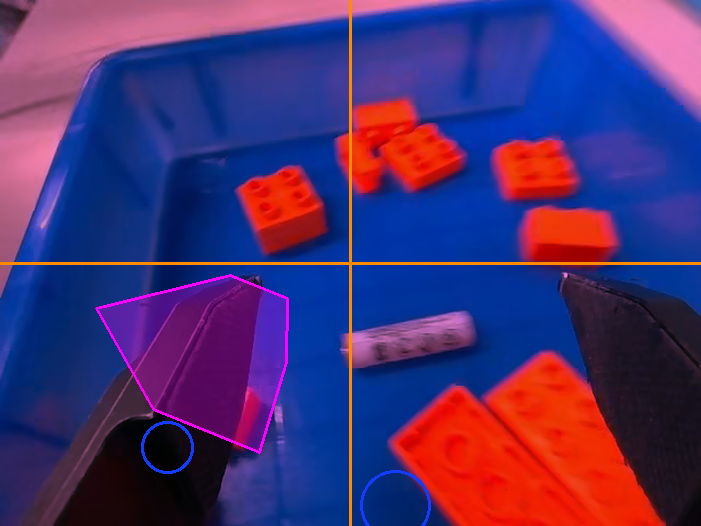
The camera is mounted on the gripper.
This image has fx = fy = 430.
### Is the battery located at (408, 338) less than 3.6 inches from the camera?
No

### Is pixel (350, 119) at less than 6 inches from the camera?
No

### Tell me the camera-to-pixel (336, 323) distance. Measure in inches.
Around 7.1 inches.

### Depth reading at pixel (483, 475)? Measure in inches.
I'd say 5.2 inches.

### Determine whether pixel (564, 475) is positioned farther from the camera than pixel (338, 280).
No

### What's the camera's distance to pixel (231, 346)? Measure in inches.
It's 3.2 inches away.

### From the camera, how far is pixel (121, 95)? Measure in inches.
Estimated at 8.3 inches.

